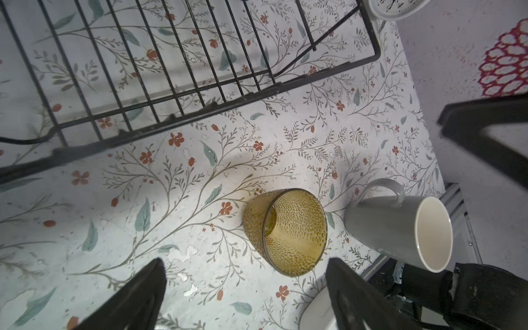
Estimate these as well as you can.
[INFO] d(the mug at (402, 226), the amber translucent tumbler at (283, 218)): 138 mm
